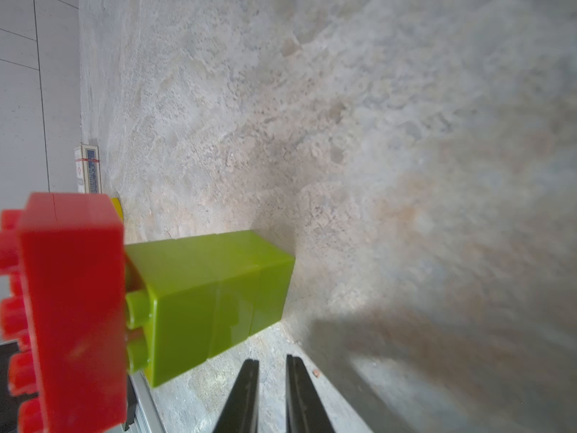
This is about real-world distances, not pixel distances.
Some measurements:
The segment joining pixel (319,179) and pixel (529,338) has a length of 6.9 cm.
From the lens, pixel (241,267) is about 8.4 cm away.
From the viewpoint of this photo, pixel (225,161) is 13.5 cm away.
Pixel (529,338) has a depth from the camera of 5.9 cm.
